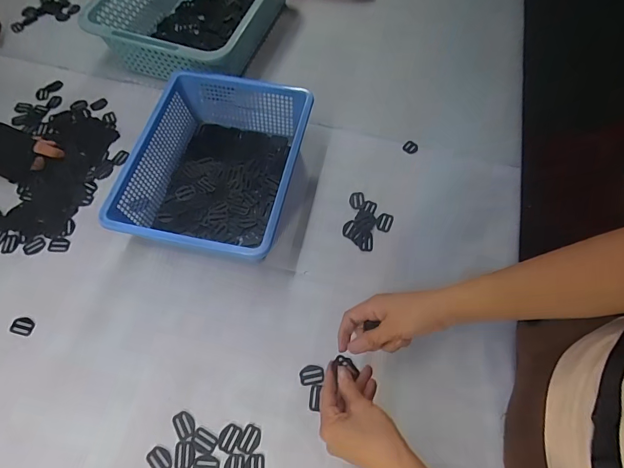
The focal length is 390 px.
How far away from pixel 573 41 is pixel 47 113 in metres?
1.05

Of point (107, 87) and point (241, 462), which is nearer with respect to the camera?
point (241, 462)

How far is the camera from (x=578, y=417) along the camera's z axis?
13.59 inches

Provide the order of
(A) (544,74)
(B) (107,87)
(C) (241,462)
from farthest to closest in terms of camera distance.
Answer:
(A) (544,74)
(B) (107,87)
(C) (241,462)

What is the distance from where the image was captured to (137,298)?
0.58 meters

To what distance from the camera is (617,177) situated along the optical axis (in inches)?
37.02

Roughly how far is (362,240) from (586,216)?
0.71m

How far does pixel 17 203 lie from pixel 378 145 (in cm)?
61.2

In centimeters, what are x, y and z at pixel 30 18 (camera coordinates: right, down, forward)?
(-59.8, -46.0, 82.8)

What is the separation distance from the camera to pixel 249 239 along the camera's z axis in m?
0.61

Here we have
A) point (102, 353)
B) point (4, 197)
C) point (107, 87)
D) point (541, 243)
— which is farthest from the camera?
point (541, 243)

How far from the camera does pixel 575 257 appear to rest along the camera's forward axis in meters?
0.38

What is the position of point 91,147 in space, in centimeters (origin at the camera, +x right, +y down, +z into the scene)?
(-39.3, -15.5, 69.2)

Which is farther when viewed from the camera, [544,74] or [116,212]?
[544,74]

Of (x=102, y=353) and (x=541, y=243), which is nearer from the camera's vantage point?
(x=102, y=353)

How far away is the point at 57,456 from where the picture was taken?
48.4cm

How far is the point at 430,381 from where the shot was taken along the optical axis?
516 mm

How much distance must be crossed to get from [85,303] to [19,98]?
460mm

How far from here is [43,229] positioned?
2.029 feet

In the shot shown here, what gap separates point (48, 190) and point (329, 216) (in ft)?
1.54

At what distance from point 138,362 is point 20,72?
65.5 cm

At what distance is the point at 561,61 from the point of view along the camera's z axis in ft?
2.70

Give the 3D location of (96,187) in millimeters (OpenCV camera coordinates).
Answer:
(-366, -80, 660)
